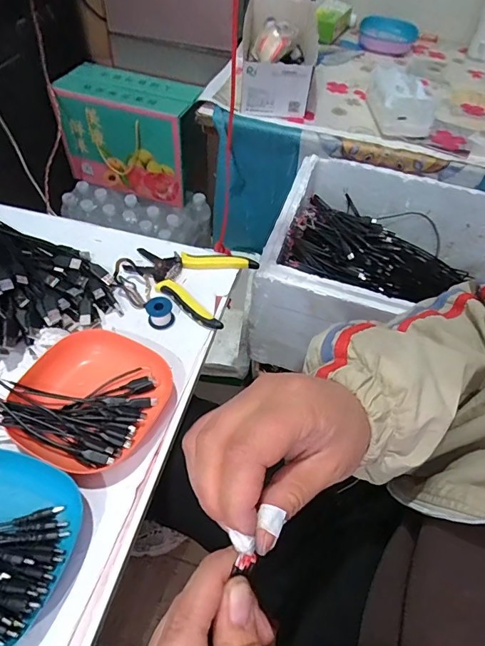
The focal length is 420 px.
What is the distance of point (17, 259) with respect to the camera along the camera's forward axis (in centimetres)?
47.7

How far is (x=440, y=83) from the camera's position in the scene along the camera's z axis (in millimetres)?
902

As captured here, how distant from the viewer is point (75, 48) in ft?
3.255

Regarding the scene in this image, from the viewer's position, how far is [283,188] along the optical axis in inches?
33.17

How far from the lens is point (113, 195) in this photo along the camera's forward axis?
109.7 cm

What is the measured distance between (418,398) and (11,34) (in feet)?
3.353

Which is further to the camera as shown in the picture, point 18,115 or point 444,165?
point 18,115

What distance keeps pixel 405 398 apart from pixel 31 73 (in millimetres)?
1019

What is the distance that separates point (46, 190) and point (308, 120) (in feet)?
1.990

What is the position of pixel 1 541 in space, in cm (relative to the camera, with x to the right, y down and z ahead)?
(-19.3, 17.5, 33.4)

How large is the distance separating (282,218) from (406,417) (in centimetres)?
47.6

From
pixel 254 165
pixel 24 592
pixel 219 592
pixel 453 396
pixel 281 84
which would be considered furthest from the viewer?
pixel 254 165

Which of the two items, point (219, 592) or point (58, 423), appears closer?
point (219, 592)

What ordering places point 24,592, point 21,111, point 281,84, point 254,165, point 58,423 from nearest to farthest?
point 24,592 < point 58,423 < point 281,84 < point 254,165 < point 21,111

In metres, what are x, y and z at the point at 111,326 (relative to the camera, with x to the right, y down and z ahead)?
(-0.153, 0.004, 0.488)

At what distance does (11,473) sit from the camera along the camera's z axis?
36.4 centimetres

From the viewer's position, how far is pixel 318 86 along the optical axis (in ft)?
2.750

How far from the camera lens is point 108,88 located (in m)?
0.939

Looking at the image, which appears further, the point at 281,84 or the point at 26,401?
the point at 281,84

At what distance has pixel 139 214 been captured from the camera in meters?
1.047

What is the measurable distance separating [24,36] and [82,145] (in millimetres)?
232

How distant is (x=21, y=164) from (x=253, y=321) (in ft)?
2.057

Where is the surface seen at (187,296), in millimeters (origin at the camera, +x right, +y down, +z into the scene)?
(-66, -31, 503)
